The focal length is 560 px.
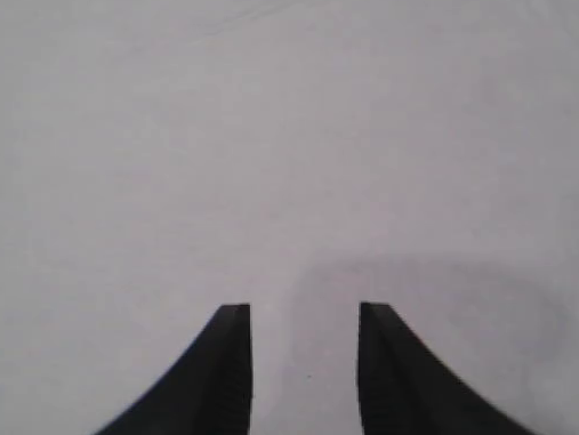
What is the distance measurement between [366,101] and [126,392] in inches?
5.75

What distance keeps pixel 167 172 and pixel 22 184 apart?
0.228ft

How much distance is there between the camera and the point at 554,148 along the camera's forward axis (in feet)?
0.68

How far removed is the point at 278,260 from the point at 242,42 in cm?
12.2

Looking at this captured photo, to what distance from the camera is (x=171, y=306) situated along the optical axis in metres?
0.21

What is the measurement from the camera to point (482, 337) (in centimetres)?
17.9

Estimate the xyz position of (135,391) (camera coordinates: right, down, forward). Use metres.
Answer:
(-0.052, 0.059, 0.195)

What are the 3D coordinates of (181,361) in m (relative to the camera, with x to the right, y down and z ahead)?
(-0.017, 0.023, 0.092)

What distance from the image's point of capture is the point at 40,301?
0.22 metres

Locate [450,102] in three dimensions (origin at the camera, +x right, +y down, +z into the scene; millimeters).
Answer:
(66, -47, 228)

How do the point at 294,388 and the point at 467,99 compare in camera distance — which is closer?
the point at 294,388

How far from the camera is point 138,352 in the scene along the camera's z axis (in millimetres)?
202

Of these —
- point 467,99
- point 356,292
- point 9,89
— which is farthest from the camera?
point 9,89

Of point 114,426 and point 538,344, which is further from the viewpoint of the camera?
point 538,344

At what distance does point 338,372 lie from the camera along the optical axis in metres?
0.18

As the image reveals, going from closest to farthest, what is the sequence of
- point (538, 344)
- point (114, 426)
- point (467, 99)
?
point (114, 426) → point (538, 344) → point (467, 99)

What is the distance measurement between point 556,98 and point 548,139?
2.0 centimetres

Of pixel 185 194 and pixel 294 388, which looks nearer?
pixel 294 388

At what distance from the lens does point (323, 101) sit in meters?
0.24

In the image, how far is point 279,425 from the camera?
7.04 inches

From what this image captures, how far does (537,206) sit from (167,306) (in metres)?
0.14

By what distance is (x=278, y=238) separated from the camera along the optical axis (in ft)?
0.70
